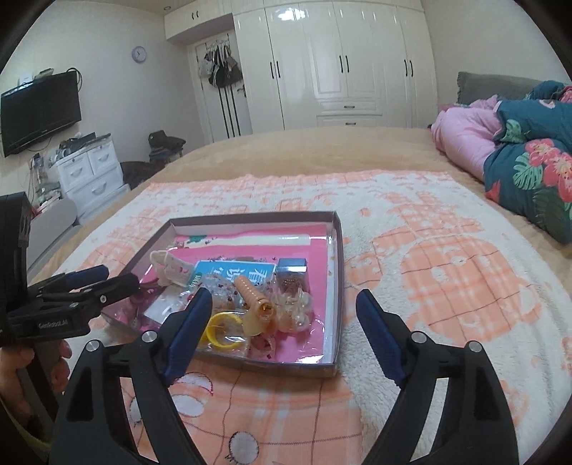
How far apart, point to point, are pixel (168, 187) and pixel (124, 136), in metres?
1.724 metres
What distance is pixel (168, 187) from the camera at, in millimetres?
678 millimetres
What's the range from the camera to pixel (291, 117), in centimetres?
233.7 centimetres
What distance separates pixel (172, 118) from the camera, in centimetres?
231.6 centimetres
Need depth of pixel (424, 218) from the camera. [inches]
12.8 inches
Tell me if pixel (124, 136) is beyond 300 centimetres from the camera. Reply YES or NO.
NO
